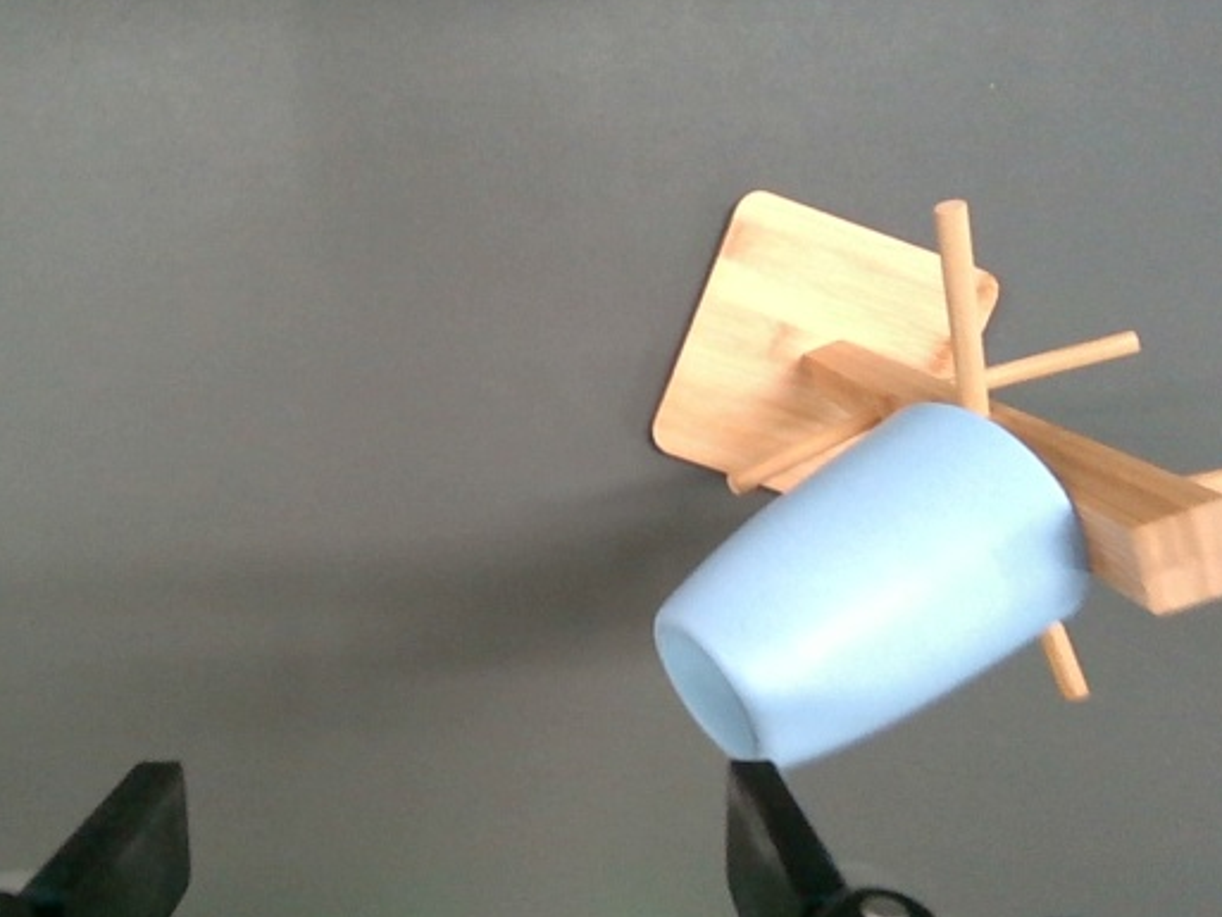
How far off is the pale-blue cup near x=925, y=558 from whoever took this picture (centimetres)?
25.3
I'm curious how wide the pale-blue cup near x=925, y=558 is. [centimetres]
7.1
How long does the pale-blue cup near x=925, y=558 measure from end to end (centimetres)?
12.3
